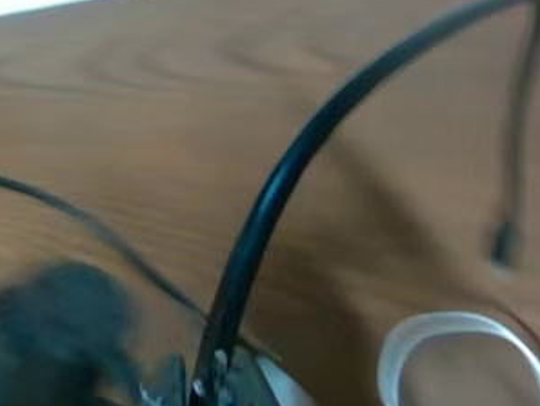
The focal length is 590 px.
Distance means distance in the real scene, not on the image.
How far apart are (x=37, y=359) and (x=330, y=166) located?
0.33m

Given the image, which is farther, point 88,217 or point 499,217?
point 88,217

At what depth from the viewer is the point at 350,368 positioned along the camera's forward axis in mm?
451

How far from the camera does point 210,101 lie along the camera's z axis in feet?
1.95

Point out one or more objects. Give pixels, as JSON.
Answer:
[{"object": "black cable", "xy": [346, 91]}]

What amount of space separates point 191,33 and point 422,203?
320 millimetres

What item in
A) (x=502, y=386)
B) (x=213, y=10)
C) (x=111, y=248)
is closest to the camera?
(x=502, y=386)

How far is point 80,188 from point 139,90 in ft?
0.41

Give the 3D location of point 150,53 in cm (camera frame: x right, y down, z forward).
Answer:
(-13.7, -16.9, 65.5)

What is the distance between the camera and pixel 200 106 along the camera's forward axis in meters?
0.60

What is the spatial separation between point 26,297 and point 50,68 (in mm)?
549

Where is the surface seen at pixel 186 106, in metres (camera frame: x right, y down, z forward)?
(-0.088, -0.100, 0.605)

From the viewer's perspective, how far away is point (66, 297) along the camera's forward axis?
257 millimetres

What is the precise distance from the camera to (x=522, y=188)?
448 mm

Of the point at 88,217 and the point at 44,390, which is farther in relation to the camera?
the point at 88,217

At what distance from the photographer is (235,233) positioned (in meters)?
0.53

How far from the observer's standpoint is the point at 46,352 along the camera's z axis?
231 millimetres

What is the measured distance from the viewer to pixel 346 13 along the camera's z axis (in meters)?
0.56
